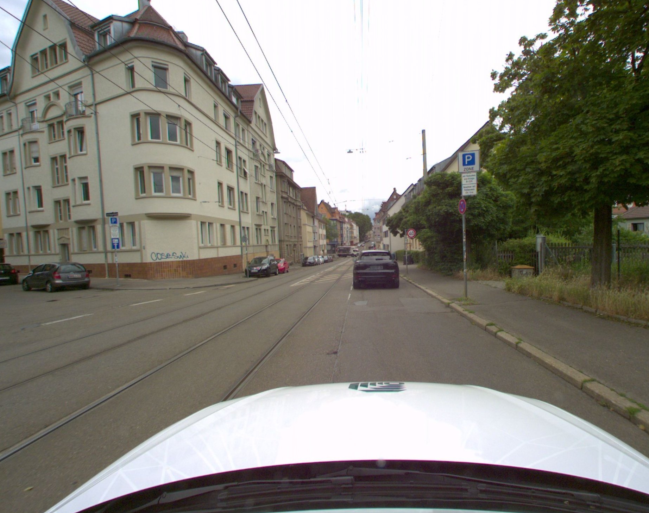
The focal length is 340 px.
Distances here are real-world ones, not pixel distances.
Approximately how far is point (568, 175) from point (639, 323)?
2.74 m

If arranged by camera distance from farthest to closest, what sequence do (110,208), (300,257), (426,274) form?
(300,257) → (110,208) → (426,274)

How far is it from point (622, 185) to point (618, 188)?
0.24 feet

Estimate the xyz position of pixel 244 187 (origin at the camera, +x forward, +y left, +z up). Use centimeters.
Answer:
(3481, 748, 662)

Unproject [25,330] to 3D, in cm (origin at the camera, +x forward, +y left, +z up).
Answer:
(994, 749, -186)

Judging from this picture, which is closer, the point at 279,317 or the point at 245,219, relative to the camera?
the point at 279,317

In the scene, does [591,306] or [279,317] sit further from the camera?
[279,317]

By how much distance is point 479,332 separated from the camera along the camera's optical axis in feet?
20.0

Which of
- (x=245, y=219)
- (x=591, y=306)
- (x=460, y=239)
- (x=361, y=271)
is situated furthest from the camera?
(x=245, y=219)

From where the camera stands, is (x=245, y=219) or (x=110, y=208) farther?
(x=245, y=219)

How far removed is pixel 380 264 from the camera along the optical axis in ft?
43.9

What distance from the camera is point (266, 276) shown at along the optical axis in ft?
88.3

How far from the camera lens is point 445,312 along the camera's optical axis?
8.45 m

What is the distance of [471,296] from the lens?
392 inches

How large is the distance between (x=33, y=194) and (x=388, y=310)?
103ft

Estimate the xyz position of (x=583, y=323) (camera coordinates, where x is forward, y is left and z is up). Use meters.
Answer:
(5.68, -4.77, -1.22)

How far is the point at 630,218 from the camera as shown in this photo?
43.8m

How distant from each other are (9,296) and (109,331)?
1375 centimetres

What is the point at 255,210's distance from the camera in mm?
37179

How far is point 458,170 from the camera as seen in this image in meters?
9.17

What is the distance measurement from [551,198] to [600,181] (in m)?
1.11

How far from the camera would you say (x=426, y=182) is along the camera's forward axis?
50.4 ft

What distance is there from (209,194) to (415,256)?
1963 centimetres
